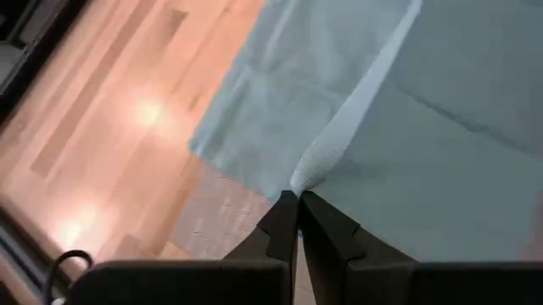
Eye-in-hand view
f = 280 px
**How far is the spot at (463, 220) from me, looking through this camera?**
It's roughly 20.5 cm from the lens.

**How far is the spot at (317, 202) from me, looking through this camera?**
It's roughly 9.3 cm from the lens.

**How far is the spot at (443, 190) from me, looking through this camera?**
It's roughly 21.4 cm from the lens.

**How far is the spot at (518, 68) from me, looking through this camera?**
It's roughly 22.3 cm from the lens.

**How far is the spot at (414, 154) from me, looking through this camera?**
It's roughly 22.6 cm from the lens.

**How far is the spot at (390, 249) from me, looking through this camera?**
It's roughly 6.3 cm from the lens.

